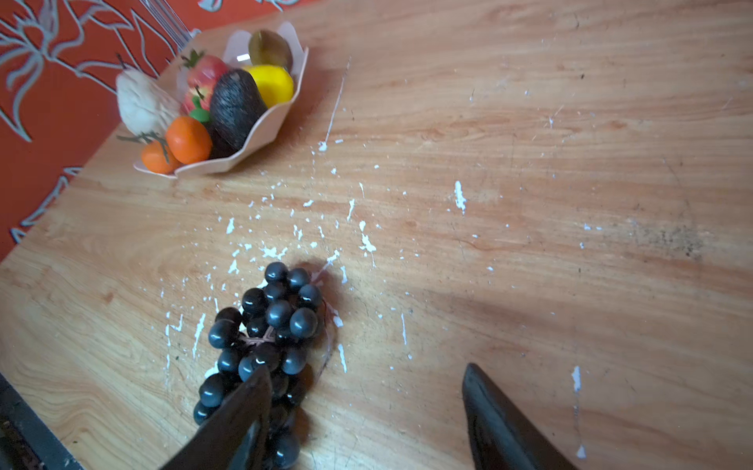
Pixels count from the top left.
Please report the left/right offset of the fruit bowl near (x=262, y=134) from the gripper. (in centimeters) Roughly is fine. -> About 12 cm left.
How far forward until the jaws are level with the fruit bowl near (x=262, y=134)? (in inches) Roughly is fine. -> About 10 in, forward only.
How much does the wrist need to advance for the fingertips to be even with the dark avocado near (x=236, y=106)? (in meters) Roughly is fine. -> 0.22 m ahead.
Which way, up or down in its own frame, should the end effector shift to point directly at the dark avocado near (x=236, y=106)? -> Go up.
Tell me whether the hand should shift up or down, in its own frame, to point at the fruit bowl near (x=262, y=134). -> Go up.
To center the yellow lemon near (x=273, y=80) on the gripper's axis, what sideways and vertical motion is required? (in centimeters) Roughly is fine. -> Go 12 cm left and 10 cm up.
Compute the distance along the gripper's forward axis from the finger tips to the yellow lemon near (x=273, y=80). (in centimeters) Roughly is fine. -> Looks like 29 cm.
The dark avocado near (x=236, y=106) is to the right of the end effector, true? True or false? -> false
